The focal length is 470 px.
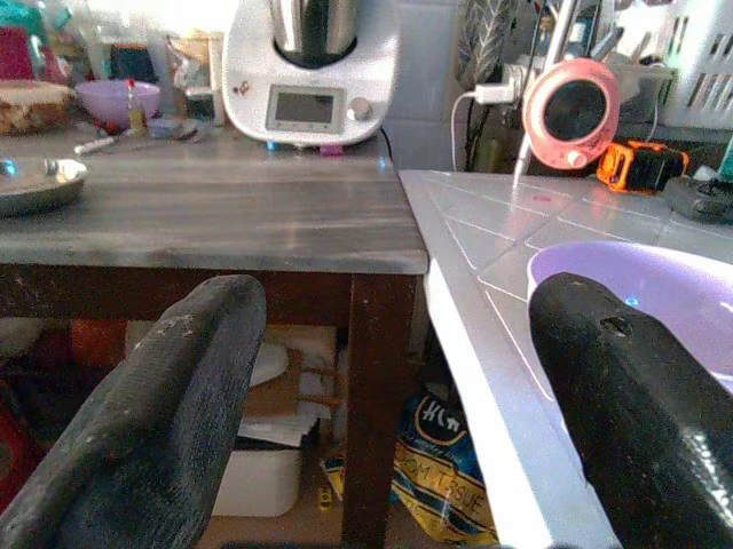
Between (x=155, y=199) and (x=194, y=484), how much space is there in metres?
0.492

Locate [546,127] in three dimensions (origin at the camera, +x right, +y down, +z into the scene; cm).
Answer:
(24.5, -20.3, 64.6)

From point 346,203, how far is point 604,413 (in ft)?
1.540

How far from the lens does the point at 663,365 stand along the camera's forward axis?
0.065 m

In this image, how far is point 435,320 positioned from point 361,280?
88 millimetres

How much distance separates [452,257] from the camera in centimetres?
41.1

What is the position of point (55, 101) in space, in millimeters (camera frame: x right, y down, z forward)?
(-496, -274, 736)

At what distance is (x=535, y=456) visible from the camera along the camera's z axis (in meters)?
0.204

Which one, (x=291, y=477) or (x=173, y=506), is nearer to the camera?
(x=173, y=506)

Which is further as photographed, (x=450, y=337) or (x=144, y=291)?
(x=144, y=291)

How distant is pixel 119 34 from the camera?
90.0 centimetres

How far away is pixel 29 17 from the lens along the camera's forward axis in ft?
2.800

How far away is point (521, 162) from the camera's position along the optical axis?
0.711 meters

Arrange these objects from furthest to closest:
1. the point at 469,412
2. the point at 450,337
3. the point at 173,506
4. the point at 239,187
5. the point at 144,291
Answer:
the point at 239,187, the point at 144,291, the point at 450,337, the point at 469,412, the point at 173,506

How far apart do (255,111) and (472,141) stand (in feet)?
1.421

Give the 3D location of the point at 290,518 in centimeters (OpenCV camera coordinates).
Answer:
(-15.7, 48.5, 92.5)

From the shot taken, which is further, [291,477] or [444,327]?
[291,477]

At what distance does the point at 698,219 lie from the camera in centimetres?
54.4

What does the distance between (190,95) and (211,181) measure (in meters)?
0.378

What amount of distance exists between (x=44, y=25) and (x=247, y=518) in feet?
3.337

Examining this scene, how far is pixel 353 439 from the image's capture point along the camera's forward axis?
0.541 m

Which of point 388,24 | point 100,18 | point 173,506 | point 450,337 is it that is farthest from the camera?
point 100,18

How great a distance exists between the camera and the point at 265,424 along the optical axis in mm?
814
